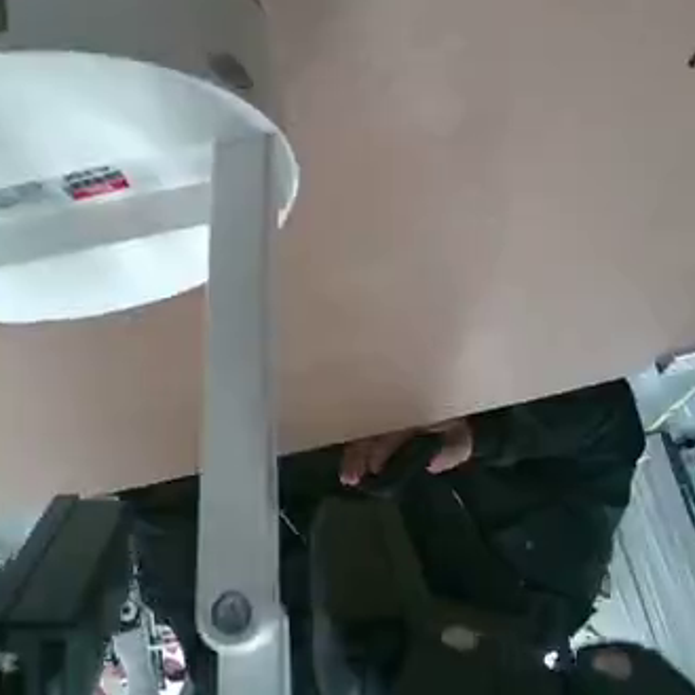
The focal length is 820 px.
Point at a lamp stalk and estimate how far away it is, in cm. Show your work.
Location: (241, 389)
Endpoints: (200, 454), (276, 451)
Apparent size = √((276 - 200)² + (454 - 451)²) = 76 px
True size ≈ 1.3 cm
Distance from the camera = focal length × true size / apparent size = 820 × 1.3 / 76 = 14.0 cm
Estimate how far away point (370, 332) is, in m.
0.420
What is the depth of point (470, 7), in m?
0.202
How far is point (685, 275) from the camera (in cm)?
43.2
